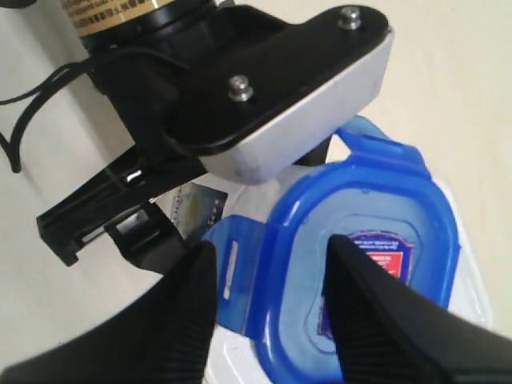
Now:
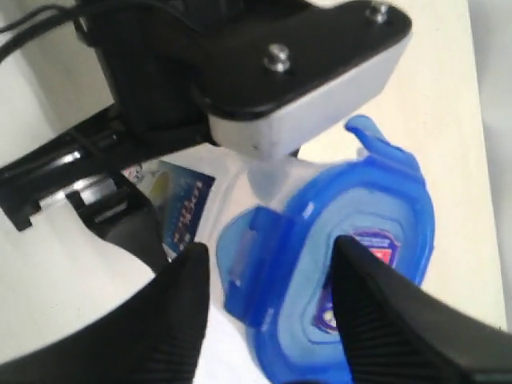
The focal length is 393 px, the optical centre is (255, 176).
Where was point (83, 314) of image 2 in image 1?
hidden
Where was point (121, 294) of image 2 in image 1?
hidden
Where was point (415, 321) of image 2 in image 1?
on the gripper
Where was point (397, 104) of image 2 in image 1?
[477, 77]
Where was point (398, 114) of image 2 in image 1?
[479, 88]
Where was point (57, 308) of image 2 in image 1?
hidden
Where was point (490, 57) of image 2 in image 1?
out of view
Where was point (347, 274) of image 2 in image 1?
on the gripper
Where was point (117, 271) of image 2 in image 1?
hidden
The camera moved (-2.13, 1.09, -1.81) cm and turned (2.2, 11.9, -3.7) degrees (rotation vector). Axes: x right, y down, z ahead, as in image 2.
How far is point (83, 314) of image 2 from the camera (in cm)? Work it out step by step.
Same point in image 1: hidden, so can't triangulate
Depth by eye ≈ 25.7 cm
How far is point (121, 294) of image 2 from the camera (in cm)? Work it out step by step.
Same point in image 1: hidden, so can't triangulate
Depth by eye ≈ 27.0 cm
